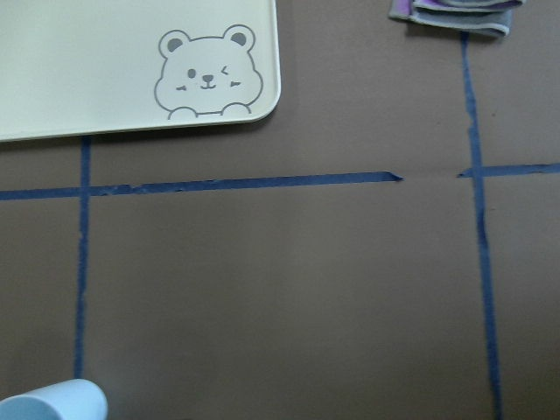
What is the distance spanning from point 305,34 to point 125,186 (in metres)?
0.246

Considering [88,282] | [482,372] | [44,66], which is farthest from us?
[44,66]

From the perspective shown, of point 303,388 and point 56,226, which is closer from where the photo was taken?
point 303,388

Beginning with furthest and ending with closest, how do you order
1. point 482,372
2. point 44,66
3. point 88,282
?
point 44,66 > point 88,282 > point 482,372

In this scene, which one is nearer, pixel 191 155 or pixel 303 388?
pixel 303 388

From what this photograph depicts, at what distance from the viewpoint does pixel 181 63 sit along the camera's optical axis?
427 mm

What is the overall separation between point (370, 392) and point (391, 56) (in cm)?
33.5

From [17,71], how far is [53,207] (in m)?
0.157

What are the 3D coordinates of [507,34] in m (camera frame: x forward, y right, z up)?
(0.418, 0.235, 0.181)

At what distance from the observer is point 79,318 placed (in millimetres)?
398

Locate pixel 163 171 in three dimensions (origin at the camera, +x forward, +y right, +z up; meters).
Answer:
(0.414, -0.120, 0.038)

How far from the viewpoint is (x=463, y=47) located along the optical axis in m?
0.418

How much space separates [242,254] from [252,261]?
1.2cm

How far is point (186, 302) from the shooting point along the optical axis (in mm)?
396

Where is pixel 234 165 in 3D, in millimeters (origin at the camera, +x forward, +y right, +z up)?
(412, -48, 44)

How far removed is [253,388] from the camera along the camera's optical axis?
15.11 inches

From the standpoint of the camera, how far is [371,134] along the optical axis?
0.411 meters

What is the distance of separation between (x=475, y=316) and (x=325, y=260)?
0.151 m

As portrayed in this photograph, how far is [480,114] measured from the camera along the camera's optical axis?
409mm

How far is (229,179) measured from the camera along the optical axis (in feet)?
1.345

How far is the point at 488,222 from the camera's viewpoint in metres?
0.395

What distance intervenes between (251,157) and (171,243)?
0.118 meters

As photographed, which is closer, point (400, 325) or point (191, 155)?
point (400, 325)
